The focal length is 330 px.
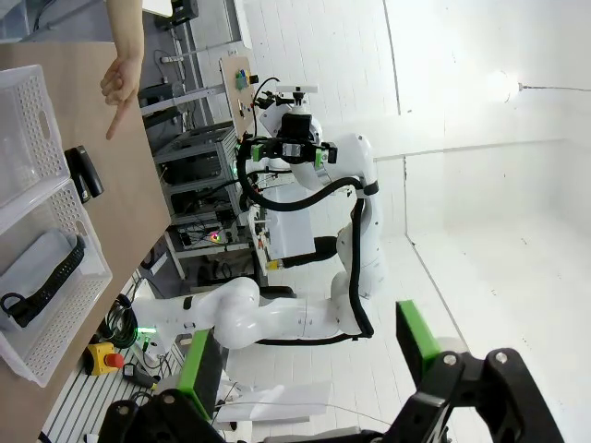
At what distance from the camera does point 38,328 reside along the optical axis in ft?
1.426

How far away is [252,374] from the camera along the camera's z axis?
2.768 meters

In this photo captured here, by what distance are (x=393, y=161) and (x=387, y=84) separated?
881 mm

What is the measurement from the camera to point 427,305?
2978 millimetres

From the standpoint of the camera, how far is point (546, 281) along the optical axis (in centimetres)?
267.2

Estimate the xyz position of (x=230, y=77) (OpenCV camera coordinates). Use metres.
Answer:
(-0.407, -1.029, 2.109)

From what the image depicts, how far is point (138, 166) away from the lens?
857 mm

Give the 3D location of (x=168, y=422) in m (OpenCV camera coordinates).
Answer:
(-0.041, 0.065, 0.094)

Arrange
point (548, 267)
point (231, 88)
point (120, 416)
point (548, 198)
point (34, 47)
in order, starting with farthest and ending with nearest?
1. point (548, 198)
2. point (548, 267)
3. point (231, 88)
4. point (34, 47)
5. point (120, 416)

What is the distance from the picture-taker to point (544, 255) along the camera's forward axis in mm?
2981

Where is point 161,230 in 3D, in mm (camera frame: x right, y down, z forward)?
(-377, 5, 932)

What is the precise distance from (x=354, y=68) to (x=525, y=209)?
2.903 metres

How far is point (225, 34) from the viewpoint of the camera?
3139mm

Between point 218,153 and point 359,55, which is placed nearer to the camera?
point 218,153

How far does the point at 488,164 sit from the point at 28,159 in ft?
14.067

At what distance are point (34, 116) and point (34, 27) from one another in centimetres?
139.5

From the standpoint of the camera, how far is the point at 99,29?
180.5 cm

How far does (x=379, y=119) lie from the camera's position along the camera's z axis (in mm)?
3492

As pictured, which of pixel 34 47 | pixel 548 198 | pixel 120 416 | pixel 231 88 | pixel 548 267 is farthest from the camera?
pixel 548 198

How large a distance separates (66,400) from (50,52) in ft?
2.481

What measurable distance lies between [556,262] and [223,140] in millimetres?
3559

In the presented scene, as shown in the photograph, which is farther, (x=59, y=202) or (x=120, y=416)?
(x=59, y=202)

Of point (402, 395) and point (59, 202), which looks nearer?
point (59, 202)
